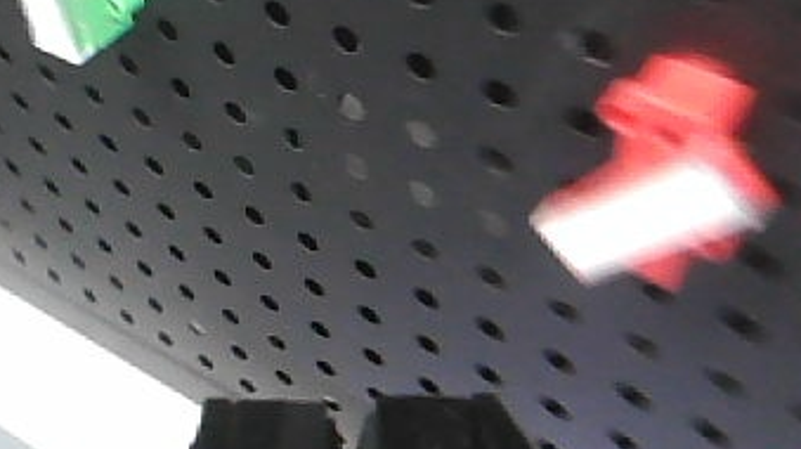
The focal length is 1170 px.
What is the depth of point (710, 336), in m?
0.223
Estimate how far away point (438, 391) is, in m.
0.288
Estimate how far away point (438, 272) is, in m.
0.258
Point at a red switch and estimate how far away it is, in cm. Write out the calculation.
Pixel: (662, 183)
Opposite edges: (561, 264), (756, 95)
Size in the image = sqrt((756 - 561)**2 + (264 - 95)**2) = 258 px
True size ~ 4.4 cm
Depth = focal length * true size / size in the image = 1170 * 4.4 / 258 = 20.0 cm
